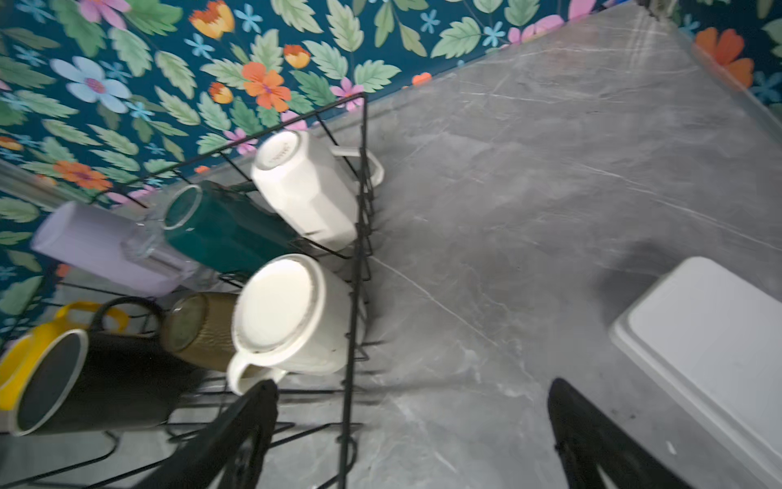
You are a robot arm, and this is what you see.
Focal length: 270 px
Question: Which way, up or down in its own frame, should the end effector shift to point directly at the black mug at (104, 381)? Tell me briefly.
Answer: Go down.

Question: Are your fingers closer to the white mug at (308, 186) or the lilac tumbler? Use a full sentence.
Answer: The fingertips lie closer to one of the white mug at (308, 186) and the lilac tumbler: the white mug.

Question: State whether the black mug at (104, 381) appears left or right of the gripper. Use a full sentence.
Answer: The black mug at (104, 381) is positioned to the gripper's left.

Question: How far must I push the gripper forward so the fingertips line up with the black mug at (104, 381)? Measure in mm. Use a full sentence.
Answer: Along where the gripper points, the separation between its tips and the black mug at (104, 381) is 105 mm.

